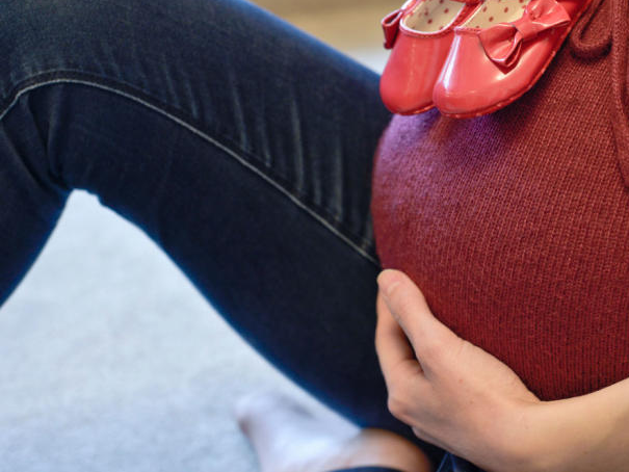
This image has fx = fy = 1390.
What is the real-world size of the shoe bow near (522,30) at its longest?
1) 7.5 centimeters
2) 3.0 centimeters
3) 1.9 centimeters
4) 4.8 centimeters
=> 4
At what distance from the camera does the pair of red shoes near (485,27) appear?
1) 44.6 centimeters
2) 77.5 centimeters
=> 2
